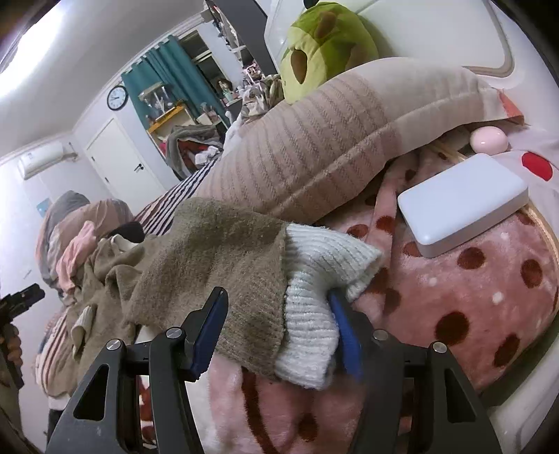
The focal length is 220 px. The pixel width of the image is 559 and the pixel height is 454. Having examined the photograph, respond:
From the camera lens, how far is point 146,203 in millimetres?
3125

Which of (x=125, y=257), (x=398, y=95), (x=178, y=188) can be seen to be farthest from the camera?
(x=178, y=188)

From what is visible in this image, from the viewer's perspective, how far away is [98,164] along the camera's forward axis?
262.1 centimetres

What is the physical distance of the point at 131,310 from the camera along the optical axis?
19.0 cm

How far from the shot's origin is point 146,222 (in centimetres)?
91.7

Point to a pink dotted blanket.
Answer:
(472, 290)

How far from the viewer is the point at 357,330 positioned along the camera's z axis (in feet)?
0.25

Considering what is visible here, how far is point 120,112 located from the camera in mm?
2247

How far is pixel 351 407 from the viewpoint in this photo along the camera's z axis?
0.244ft

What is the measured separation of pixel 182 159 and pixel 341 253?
217.6cm

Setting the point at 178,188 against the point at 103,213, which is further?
the point at 178,188

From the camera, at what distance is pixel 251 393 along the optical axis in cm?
10.5

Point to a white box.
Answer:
(461,206)

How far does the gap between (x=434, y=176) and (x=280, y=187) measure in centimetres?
13.1

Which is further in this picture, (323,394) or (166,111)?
(166,111)

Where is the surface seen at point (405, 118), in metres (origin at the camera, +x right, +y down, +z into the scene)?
(0.112, -0.101, 0.136)

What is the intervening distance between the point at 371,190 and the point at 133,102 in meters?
3.47

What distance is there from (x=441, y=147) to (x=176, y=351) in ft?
0.88

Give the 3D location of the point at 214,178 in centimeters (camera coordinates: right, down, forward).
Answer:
(-6.2, -6.2, 21.2)
